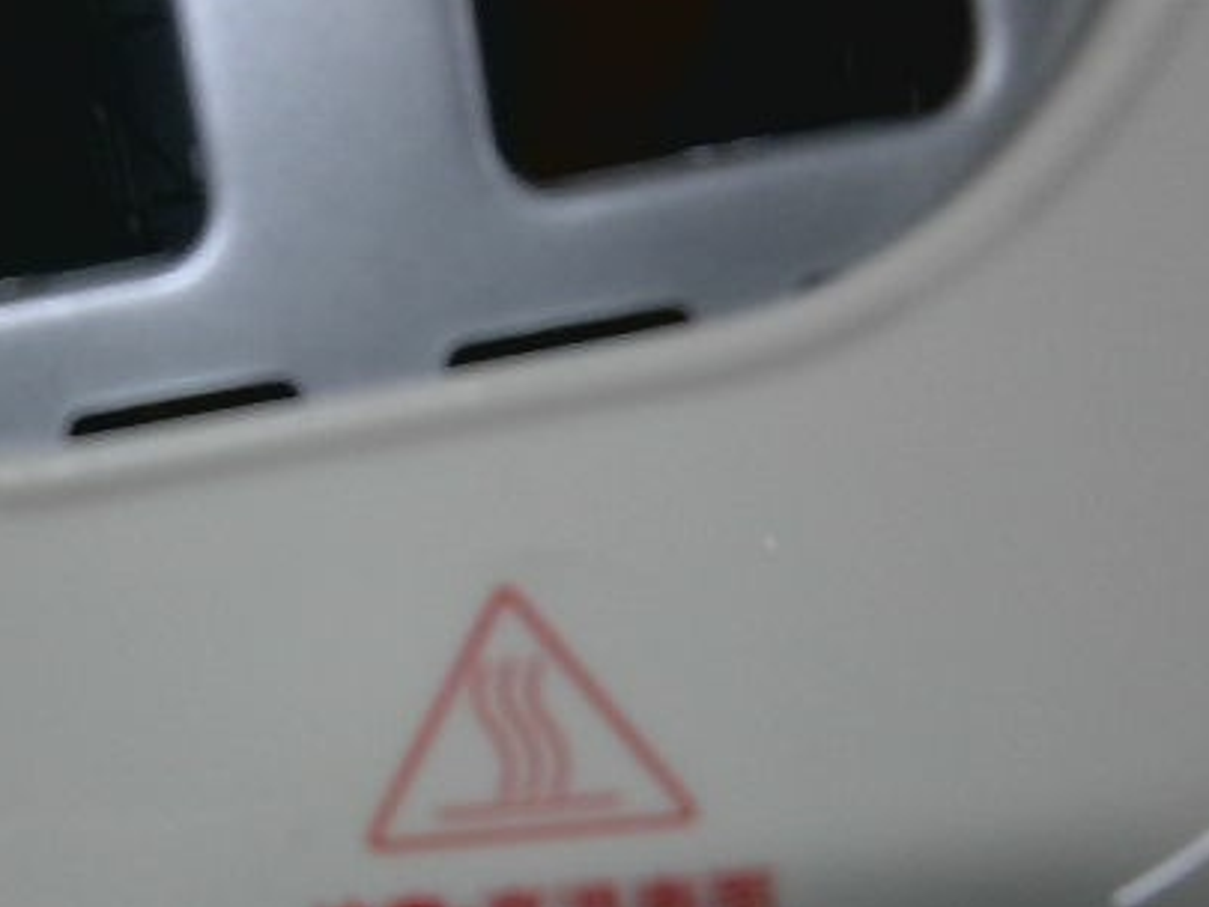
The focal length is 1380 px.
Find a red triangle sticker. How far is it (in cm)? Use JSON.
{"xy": [526, 756], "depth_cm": 7.6}
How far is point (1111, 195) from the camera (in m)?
0.07
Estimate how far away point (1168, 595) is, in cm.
7.4
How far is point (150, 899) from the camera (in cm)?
7.9
